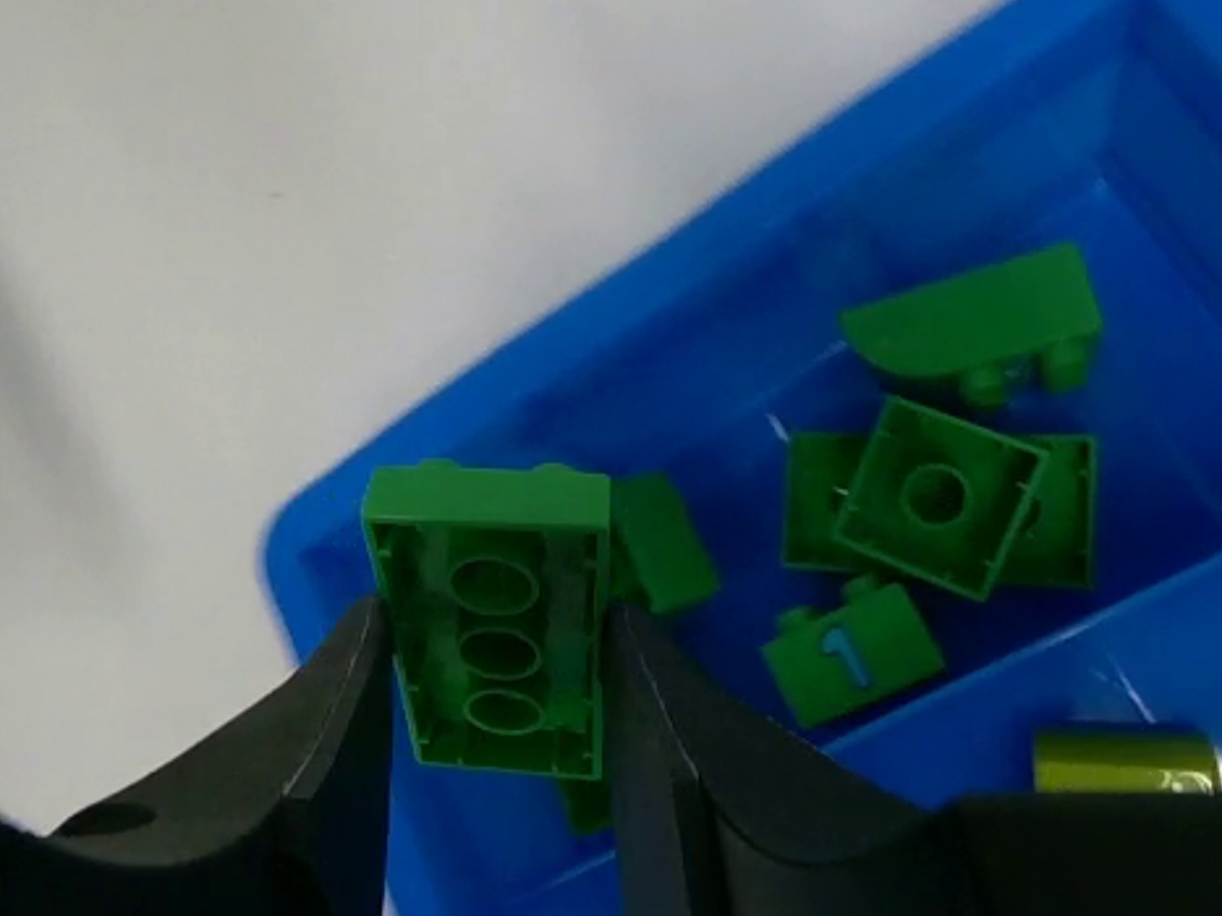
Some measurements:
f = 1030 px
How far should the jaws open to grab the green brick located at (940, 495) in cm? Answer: 3.2 cm
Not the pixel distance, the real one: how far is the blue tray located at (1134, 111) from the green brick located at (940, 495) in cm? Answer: 7.9 cm
